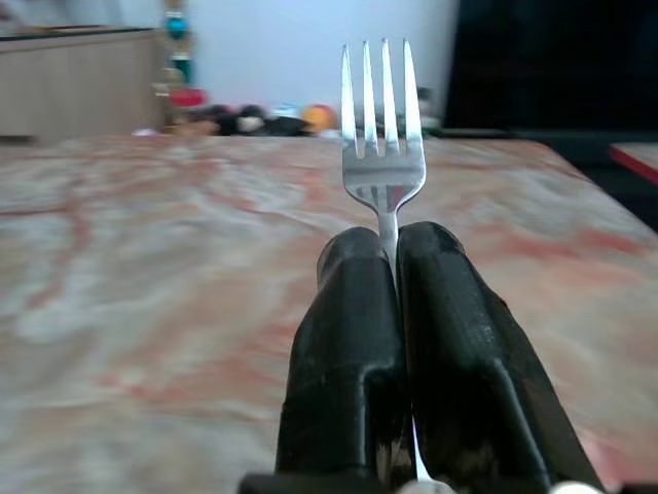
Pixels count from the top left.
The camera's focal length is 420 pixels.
Q: The spot at pixel (203, 385) is it farther from camera than the fork seen at (385, 175)? (yes/no)
A: yes
Q: From the camera, how far is the spot at pixel (533, 363)? Round it.
A: 7 cm
Q: Looking at this photo, what's the depth of the spot at pixel (84, 42)? Round it.
A: 89 cm
Q: How far away does the spot at pixel (545, 319) sit from the point where this was shot? Round it.
A: 30 cm
